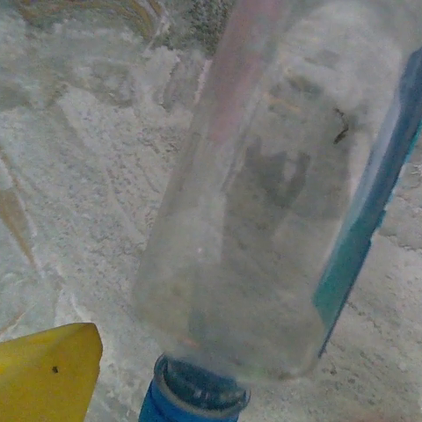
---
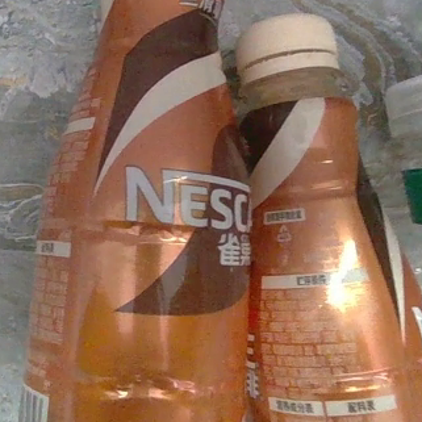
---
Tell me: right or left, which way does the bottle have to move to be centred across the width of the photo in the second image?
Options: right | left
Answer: right
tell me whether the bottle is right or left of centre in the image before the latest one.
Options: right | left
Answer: right
